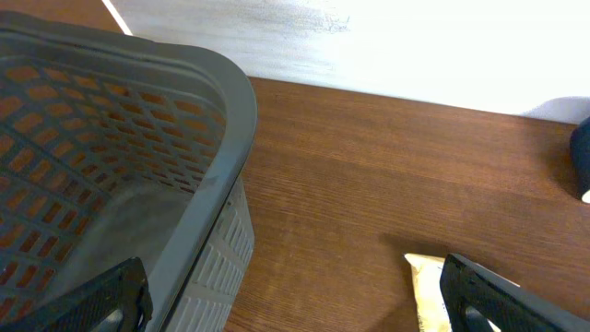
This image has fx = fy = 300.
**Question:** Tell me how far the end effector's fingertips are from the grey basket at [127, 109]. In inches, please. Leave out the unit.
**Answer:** 10.5

